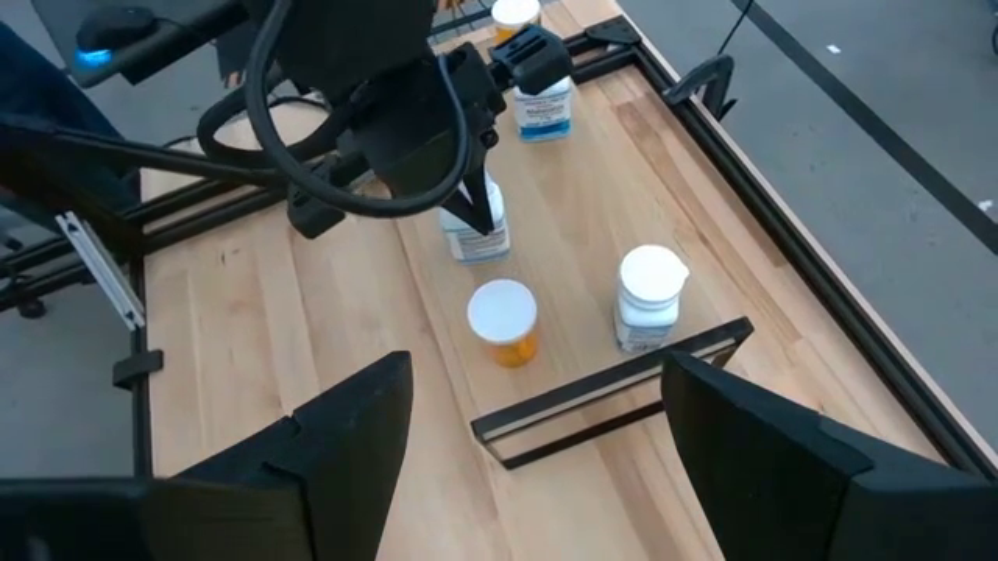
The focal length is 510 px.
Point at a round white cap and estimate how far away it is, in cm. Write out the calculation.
Pixel: (504, 304)
Edges: (467, 311), (537, 311)
Apparent size = 537 - 467 = 70 px
Physical size ≈ 4.6 cm
Distance from the camera = focal length · physical size / apparent size = 510 · 4.6 / 70 = 33.5 cm
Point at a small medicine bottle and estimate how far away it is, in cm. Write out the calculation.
Pixel: (541, 111)
Edges: (514, 115), (571, 106)
Apparent size = √((571 - 514)² + (115 - 106)²) = 58 px
Physical size ≈ 5.1 cm
Distance from the camera = focal length · physical size / apparent size = 510 · 5.1 / 58 = 44.8 cm
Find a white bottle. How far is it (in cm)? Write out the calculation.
Pixel: (652, 270)
Edges: (618, 292), (679, 307)
Apparent size = √((679 - 618)² + (307 - 292)²) = 63 px
Physical size ≈ 4.0 cm
Distance from the camera = focal length · physical size / apparent size = 510 · 4.0 / 63 = 32.4 cm
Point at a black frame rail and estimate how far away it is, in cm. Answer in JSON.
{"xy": [612, 38], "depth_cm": 70.8}
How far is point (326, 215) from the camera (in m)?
0.29
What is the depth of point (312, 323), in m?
0.60
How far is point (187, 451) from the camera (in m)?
0.55
